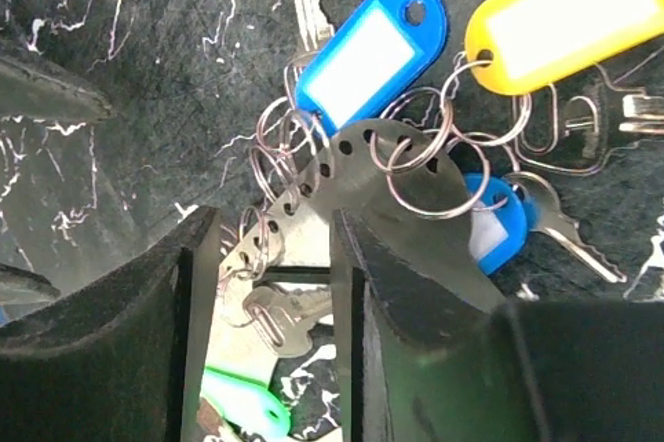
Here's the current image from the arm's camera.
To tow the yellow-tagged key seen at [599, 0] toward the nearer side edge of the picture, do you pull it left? no
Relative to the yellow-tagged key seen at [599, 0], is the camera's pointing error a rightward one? no
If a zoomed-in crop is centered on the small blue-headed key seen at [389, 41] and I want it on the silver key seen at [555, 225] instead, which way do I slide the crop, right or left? right
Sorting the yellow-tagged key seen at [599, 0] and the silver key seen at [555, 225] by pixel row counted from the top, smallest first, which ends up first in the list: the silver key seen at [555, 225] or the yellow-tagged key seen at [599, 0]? the yellow-tagged key
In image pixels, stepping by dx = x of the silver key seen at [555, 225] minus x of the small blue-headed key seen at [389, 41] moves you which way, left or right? right
